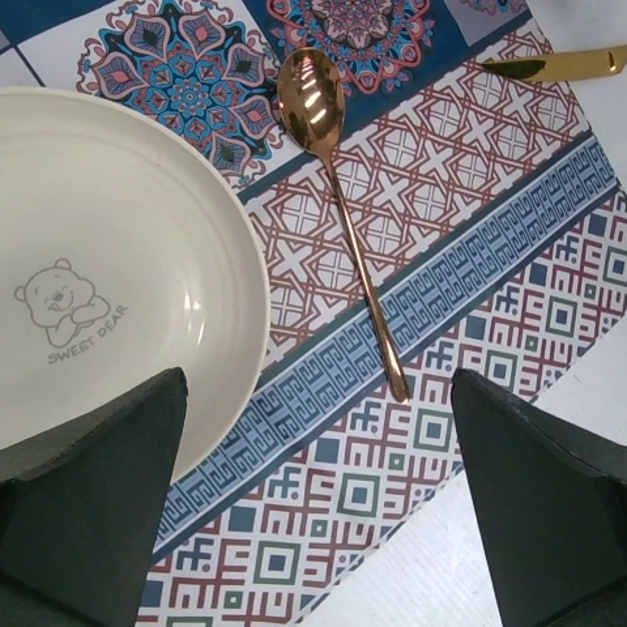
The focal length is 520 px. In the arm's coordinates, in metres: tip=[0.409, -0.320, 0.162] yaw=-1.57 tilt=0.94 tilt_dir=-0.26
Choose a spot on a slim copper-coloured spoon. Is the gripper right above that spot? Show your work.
Slim copper-coloured spoon: pixel (312, 103)
Going straight down, the gripper lands at: (240, 356)
Gap right in the picture ≈ 0.039 m
Gap up in the picture ≈ 0.137 m
Picture right, in the arm's axes = (cos(yaw), sin(yaw)) = (cos(-1.57), sin(-1.57)) = (0.001, -1.000)
Picture up, in the arm's axes = (-sin(yaw), cos(yaw)) = (1.000, 0.001)
Move = gap right · picture right + gap up · picture up = 0.039 · (0.001, -1.000) + 0.137 · (1.000, 0.001) = (0.137, -0.039) m
Target = tip + move = (0.409, -0.320) + (0.137, -0.039) = (0.546, -0.359) m
Length of the move = √(0.137² + (-0.039)²) = 0.142 m
Lined up (within 0.02 m)? 0.142 ≥ 0.02, so no
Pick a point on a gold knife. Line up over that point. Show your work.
Gold knife: pixel (588, 64)
Going straight down, the gripper lands at: (240, 356)
Gap right in the picture ≈ 0.243 m
Gap up in the picture ≈ 0.197 m
Picture right, in the arm's axes = (cos(yaw), sin(yaw)) = (cos(-1.57), sin(-1.57)) = (0.001, -1.000)
Picture up, in the arm's axes = (-sin(yaw), cos(yaw)) = (1.000, 0.001)
Move = gap right · picture right + gap up · picture up = 0.243 · (0.001, -1.000) + 0.197 · (1.000, 0.001) = (0.197, -0.243) m
Target = tip + move = (0.409, -0.320) + (0.197, -0.243) = (0.606, -0.563) m
Length of the move = √(0.197² + (-0.243)²) = 0.313 m
Lined up already (within 0.02 m)? 0.313 ≥ 0.02, so no
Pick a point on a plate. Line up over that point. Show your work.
Plate: pixel (82, 260)
Going straight down, the gripper lands at: (240, 356)
Gap right in the picture ≈ -0.078 m
Gap up in the picture ≈ 0.050 m
Picture right, in the arm's axes = (cos(yaw), sin(yaw)) = (cos(-1.57), sin(-1.57)) = (0.001, -1.000)
Picture up, in the arm's axes = (-sin(yaw), cos(yaw)) = (1.000, 0.001)
Move = gap right · picture right + gap up · picture up = -0.078 · (0.001, -1.000) + 0.050 · (1.000, 0.001) = (0.050, 0.078) m
Target = tip + move = (0.409, -0.320) + (0.050, 0.078) = (0.459, -0.242) m
Length of the move = √(0.050² + 0.078²) = 0.093 m
Lined up already (within 0.02 m)? 0.093 ≥ 0.02, so no
